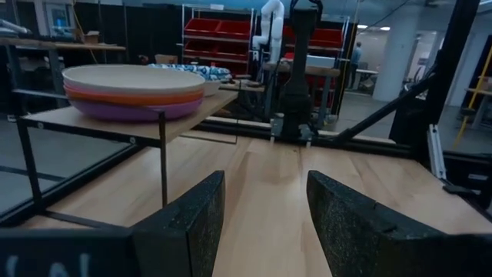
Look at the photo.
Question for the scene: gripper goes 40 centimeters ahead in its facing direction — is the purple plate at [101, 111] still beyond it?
No.
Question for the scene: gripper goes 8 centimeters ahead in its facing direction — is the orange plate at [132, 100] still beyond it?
Yes.
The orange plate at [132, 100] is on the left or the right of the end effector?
Left.
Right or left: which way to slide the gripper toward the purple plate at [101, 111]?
Left.
